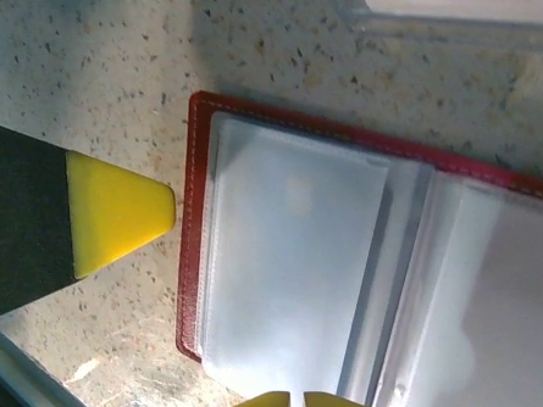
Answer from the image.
the red card holder @ x=193, y=222 depth value = 170mm
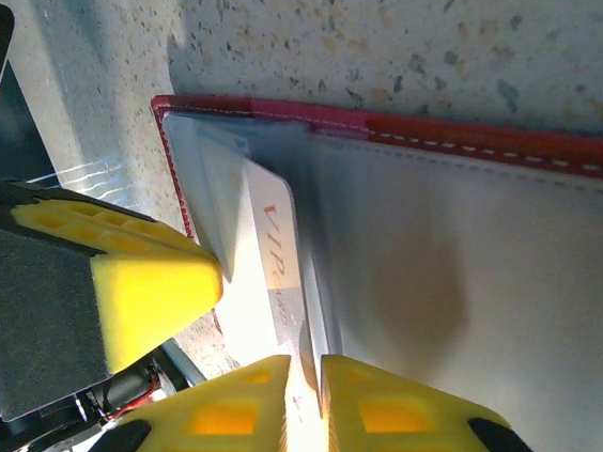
the white VIP card @ x=278, y=242 depth value = 95mm
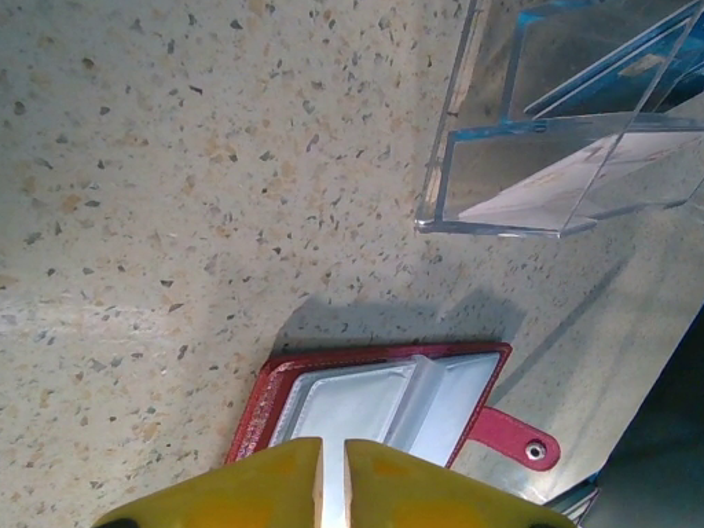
pixel x=249, y=92 depth value = 115mm
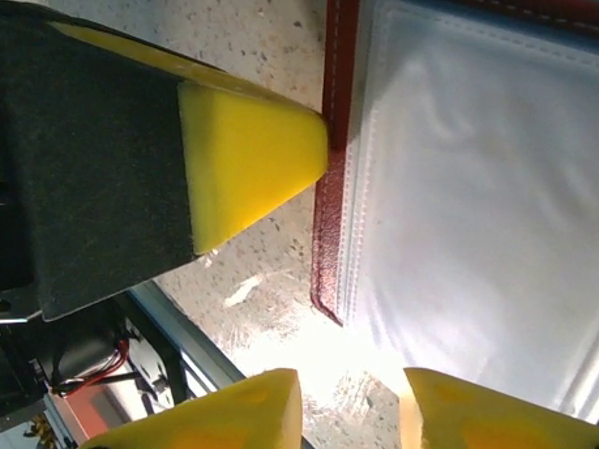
the pockets @ x=537, y=212 depth value = 84mm
